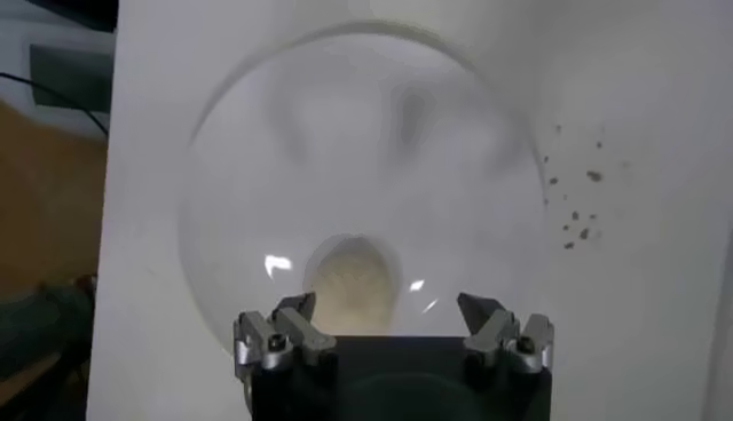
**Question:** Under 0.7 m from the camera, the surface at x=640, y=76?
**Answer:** Yes.

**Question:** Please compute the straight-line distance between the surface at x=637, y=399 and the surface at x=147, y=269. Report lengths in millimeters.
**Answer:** 484 mm.

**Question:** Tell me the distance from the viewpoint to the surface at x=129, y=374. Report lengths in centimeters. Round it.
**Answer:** 34 cm.

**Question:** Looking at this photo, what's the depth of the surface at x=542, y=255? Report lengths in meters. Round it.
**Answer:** 0.36 m.

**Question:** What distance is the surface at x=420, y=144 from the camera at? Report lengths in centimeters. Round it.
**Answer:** 34 cm.

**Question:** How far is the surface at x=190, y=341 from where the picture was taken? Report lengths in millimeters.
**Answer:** 342 mm.

